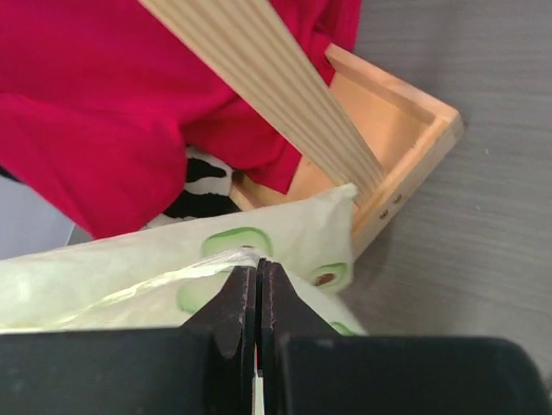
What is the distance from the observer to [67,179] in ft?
1.178

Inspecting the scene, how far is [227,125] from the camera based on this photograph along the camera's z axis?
502 mm

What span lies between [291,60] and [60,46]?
210mm

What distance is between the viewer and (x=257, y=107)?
0.886ft

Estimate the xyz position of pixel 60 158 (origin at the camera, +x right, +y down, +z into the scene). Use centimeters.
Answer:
(-18.3, -4.2, 34.9)

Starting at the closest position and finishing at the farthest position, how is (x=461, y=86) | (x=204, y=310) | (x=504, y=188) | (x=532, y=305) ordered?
1. (x=204, y=310)
2. (x=532, y=305)
3. (x=504, y=188)
4. (x=461, y=86)

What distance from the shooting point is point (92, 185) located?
375 millimetres

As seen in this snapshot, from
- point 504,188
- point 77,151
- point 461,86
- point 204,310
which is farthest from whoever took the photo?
point 461,86

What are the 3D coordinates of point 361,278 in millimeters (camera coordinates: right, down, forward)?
(99, 83, 482)

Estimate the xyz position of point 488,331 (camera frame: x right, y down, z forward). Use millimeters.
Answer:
(208, 122, 403)

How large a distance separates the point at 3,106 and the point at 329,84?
39.1 cm

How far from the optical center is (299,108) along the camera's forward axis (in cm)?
29.4

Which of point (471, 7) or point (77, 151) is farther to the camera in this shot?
point (471, 7)

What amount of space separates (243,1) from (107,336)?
21.7cm

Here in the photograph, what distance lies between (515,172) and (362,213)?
16.2 centimetres

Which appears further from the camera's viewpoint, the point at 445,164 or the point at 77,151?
the point at 445,164

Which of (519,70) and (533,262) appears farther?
(519,70)

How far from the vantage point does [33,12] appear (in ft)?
1.063

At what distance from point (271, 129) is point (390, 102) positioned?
153mm

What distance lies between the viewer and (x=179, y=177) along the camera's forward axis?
1.436 feet

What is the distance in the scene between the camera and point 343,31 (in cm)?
56.7

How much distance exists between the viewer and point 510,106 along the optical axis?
1.472 feet
